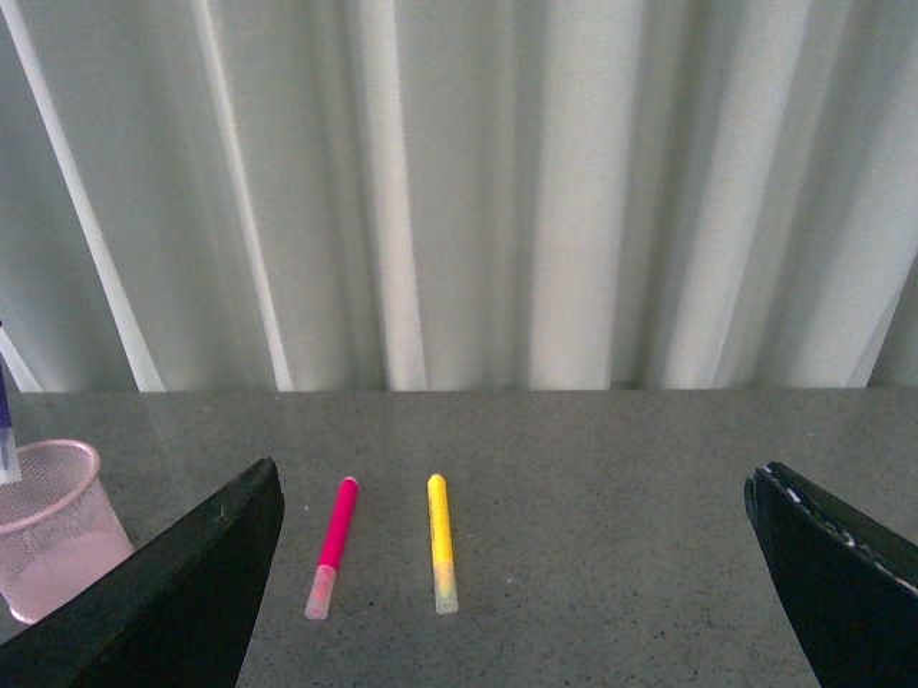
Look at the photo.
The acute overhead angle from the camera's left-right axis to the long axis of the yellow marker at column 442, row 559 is 85 degrees.
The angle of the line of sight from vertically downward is 62 degrees.
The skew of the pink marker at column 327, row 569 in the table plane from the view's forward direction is 3 degrees.
